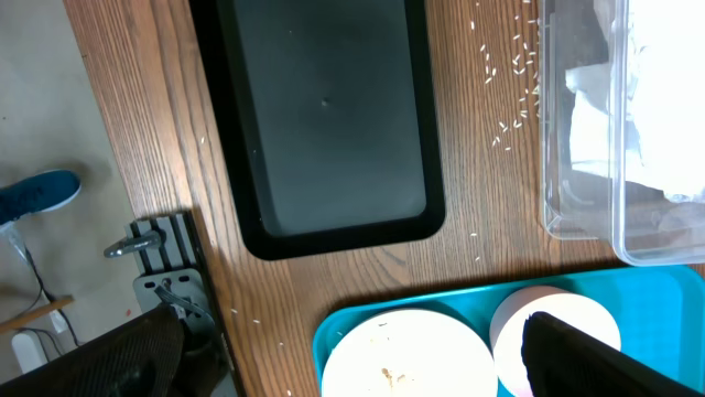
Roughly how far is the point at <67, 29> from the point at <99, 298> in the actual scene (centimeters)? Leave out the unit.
95
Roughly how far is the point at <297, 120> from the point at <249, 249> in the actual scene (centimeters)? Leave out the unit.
13
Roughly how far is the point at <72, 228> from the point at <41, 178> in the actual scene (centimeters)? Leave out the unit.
23
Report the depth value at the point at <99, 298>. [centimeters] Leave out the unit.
134
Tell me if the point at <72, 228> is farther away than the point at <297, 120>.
Yes
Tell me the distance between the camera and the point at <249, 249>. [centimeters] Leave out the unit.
35
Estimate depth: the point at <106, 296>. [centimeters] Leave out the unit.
134
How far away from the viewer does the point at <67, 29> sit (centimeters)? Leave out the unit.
115
